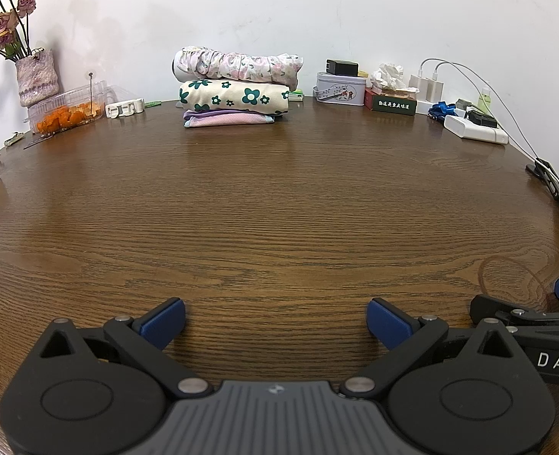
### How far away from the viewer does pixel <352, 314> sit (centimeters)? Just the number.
15.6

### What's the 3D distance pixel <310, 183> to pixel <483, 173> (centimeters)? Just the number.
28.3

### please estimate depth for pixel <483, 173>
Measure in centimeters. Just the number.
34.4

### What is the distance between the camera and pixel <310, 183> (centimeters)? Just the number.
28.5

